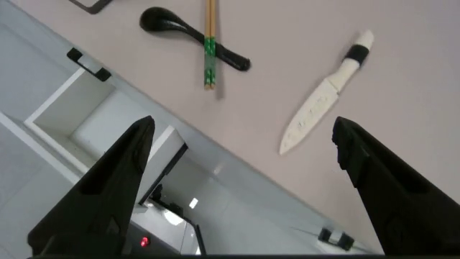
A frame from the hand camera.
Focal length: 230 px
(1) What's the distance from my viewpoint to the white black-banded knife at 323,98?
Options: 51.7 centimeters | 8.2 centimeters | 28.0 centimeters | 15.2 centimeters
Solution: 28.0 centimeters
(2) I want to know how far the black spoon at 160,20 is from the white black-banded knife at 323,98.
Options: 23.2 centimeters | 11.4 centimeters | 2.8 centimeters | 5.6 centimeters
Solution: 23.2 centimeters
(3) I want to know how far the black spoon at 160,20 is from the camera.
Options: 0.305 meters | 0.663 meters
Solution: 0.305 meters
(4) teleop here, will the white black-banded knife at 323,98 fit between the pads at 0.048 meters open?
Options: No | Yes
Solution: Yes
